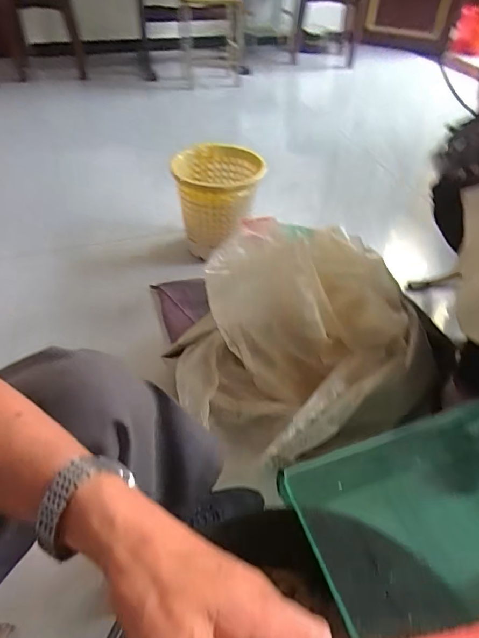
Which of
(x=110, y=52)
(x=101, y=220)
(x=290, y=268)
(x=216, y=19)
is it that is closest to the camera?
(x=290, y=268)

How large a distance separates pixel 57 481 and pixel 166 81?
8.568 ft

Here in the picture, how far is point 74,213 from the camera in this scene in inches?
72.77

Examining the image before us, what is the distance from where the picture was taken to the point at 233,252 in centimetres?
89.8

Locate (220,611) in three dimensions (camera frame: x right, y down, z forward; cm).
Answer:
(-0.9, 14.7, 21.7)

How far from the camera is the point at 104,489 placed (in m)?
0.27

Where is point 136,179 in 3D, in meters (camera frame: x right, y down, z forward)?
(-0.374, -0.507, 1.577)

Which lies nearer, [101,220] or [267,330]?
[267,330]

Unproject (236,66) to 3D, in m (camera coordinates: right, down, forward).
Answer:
(-0.016, -1.331, 2.277)

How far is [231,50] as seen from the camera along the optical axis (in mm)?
2286

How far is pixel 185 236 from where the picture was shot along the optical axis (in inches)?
52.91

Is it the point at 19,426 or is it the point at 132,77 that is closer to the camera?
the point at 19,426

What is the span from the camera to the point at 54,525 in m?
0.26

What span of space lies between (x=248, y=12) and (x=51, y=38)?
1.08m

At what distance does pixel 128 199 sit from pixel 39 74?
99.1 cm

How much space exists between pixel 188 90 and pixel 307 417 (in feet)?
7.68

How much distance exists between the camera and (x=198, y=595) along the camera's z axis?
0.718 ft

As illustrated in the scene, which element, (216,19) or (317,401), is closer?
(317,401)

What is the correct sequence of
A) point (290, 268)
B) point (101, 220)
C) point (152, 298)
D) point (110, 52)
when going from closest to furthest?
point (290, 268)
point (152, 298)
point (101, 220)
point (110, 52)

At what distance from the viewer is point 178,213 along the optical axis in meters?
1.43

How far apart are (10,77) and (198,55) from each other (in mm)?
973

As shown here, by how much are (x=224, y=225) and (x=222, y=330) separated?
0.43 m

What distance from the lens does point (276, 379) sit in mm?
889
